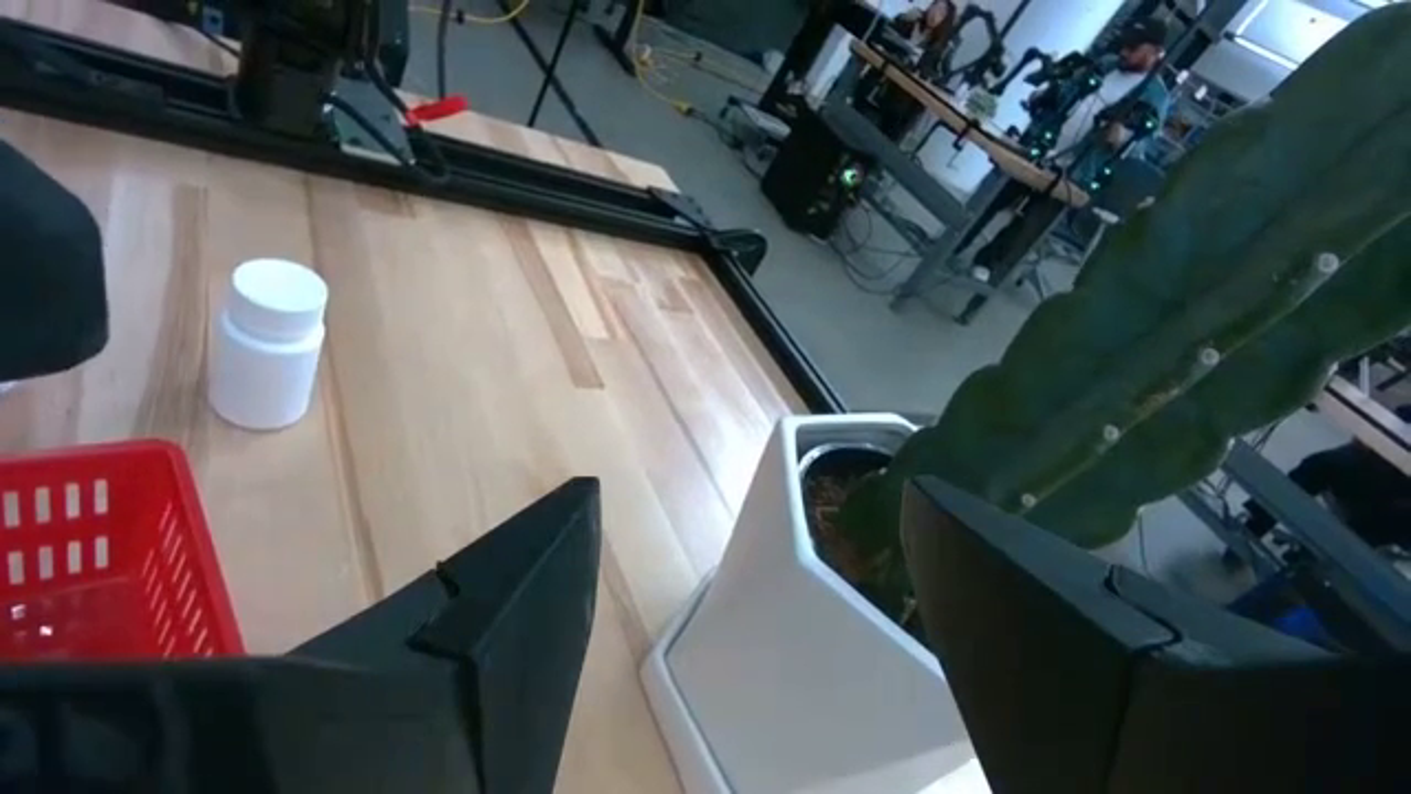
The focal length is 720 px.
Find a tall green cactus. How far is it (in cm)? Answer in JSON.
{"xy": [1193, 309], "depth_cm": 18.8}
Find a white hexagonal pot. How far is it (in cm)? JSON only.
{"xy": [805, 607], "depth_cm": 23.2}
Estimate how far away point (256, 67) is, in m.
0.443
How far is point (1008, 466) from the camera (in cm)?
22.1
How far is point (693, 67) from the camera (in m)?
4.874
